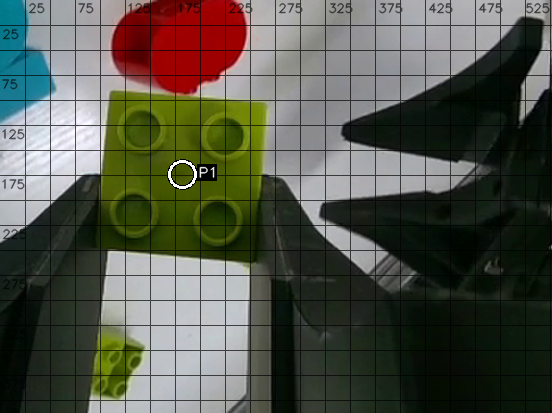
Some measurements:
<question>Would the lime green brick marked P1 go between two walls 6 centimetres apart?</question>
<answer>yes</answer>
